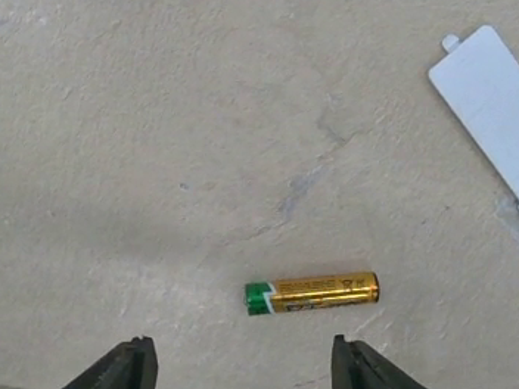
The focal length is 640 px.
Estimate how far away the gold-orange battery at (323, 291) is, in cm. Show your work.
Physical size ≈ 4.3 cm
Opposite edges: (245, 299), (380, 286)
Apparent size = √((380 - 245)² + (299 - 286)²) = 136 px
Depth = focal length · physical size / apparent size = 640 · 4.3 / 136 = 20.2 cm
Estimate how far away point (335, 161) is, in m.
0.202
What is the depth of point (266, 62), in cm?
19.3
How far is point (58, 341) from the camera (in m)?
0.212
